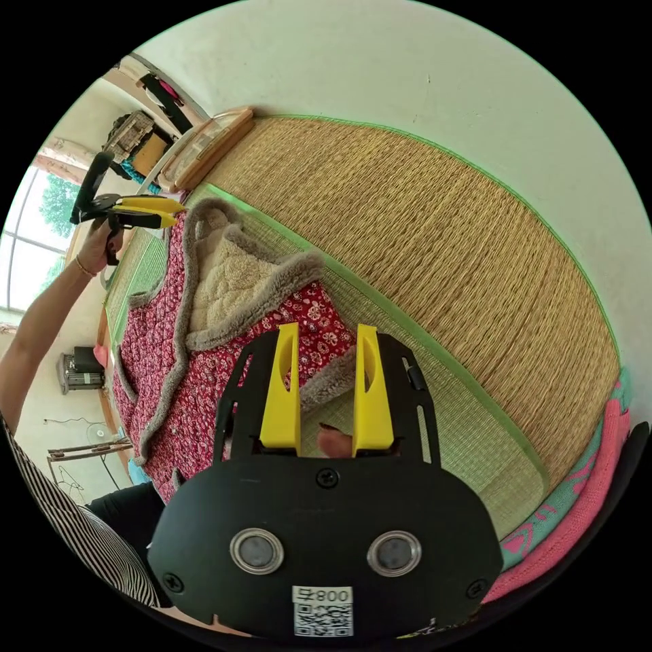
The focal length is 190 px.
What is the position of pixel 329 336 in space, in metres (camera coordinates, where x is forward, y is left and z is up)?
(0.200, -0.001, -0.004)

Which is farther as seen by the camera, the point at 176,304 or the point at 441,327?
the point at 176,304

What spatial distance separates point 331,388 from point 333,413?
0.061 meters

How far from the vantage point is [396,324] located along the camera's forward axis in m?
0.217

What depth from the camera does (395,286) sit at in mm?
220

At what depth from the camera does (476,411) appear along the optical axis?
0.182 meters

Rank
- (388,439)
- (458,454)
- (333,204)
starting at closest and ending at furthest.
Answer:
1. (388,439)
2. (458,454)
3. (333,204)

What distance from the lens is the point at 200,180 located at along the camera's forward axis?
36.5cm

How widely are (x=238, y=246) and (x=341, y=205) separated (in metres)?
0.166

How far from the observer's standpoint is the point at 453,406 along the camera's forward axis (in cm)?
19.1

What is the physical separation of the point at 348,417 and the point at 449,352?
14.5 cm

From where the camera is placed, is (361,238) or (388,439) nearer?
(388,439)

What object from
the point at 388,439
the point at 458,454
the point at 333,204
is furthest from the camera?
the point at 333,204

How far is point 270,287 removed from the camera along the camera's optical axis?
0.669 feet

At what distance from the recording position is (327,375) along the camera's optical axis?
19.1 centimetres

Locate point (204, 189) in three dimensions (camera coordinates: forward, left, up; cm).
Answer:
(36.1, 33.6, 38.6)

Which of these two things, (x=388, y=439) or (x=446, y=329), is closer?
(x=388, y=439)

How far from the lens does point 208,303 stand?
27.7 centimetres

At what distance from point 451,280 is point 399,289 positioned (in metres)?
0.068

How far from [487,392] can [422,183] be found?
29.9cm

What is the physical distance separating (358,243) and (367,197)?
0.266 ft

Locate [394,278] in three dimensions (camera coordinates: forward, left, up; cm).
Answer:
(22.1, -8.0, 6.6)

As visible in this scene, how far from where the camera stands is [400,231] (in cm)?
22.0
